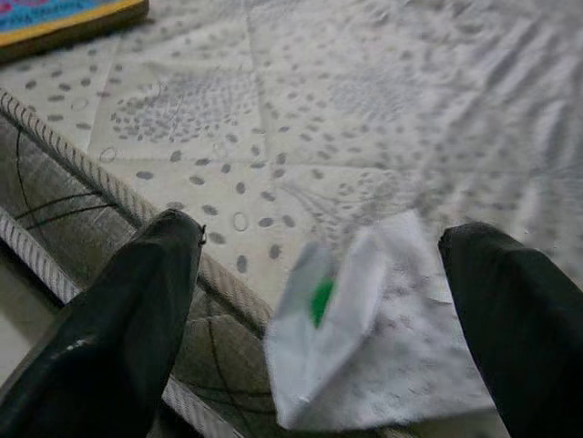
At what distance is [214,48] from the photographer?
0.283 metres

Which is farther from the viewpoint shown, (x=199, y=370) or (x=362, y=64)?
(x=362, y=64)

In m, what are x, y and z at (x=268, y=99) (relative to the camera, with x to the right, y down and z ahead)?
(-0.015, -0.079, 0.252)

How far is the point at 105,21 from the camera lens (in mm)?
267

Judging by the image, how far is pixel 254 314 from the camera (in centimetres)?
15.4

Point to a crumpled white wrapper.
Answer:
(355, 329)

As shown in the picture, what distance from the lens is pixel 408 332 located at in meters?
0.137

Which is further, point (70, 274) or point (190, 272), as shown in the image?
point (70, 274)

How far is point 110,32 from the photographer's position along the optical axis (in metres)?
0.274

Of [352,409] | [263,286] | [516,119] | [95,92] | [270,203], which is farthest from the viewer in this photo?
[516,119]

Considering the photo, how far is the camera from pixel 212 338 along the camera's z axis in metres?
0.158

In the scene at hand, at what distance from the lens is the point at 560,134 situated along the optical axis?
291 millimetres

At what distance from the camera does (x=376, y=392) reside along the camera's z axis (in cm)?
12.7

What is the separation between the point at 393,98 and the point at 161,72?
0.557 feet

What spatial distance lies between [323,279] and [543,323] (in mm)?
101

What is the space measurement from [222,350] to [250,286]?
1.14 inches

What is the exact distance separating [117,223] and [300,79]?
16.9 cm

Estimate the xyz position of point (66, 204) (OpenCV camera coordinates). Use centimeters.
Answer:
(-11.5, -0.6, 18.9)
